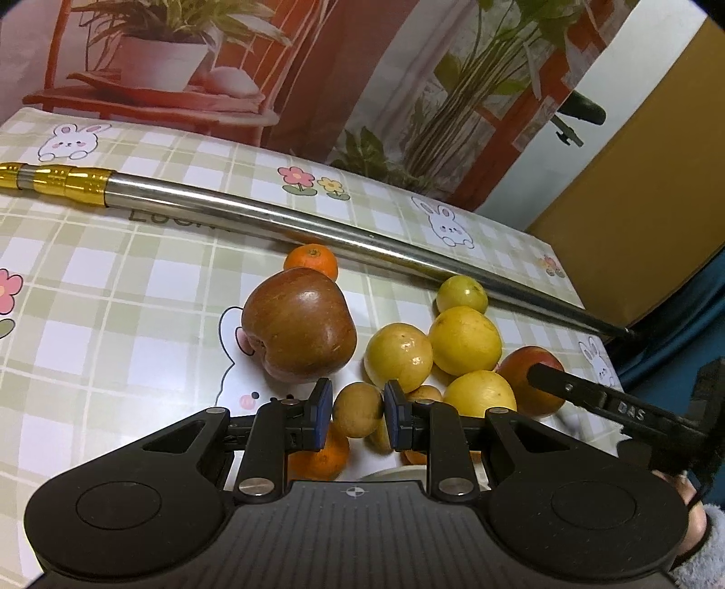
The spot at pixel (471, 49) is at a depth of 42.4cm.
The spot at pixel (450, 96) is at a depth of 50.3cm.
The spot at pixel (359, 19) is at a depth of 36.5cm.
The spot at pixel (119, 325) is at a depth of 17.2cm.
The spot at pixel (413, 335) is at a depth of 21.9cm.
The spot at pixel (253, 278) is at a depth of 24.1cm.
